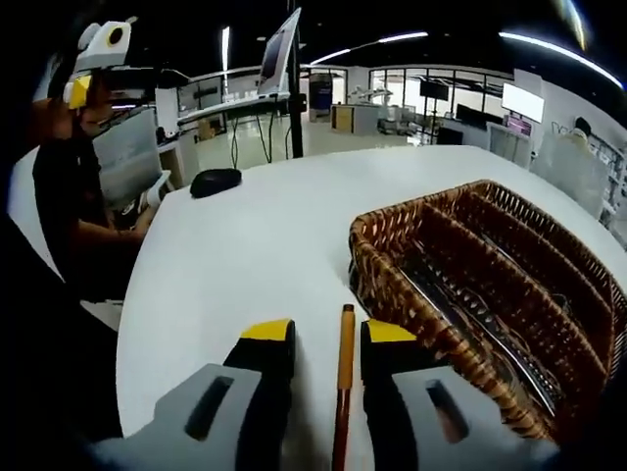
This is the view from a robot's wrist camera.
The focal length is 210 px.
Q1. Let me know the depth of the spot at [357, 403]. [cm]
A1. approximately 9cm

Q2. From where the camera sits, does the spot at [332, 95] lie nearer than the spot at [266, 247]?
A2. no

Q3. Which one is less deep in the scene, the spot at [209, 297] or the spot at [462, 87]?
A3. the spot at [209, 297]

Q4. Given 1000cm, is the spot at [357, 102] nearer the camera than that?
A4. yes

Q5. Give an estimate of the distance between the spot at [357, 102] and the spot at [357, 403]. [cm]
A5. approximately 586cm

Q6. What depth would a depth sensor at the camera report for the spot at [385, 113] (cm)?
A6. approximately 485cm

